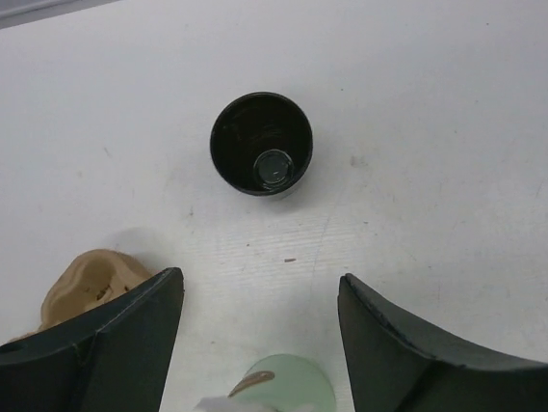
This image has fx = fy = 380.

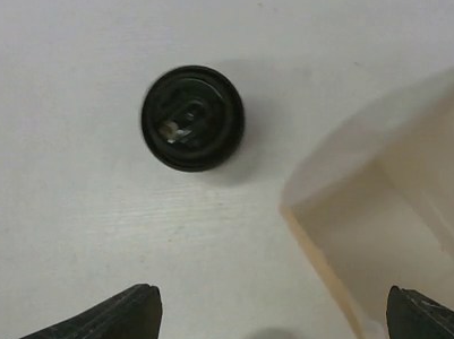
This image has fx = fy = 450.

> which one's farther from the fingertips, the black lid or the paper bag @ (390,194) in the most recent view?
paper bag
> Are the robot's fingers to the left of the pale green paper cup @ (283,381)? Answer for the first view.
yep
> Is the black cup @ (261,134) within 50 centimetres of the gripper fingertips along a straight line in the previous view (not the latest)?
yep
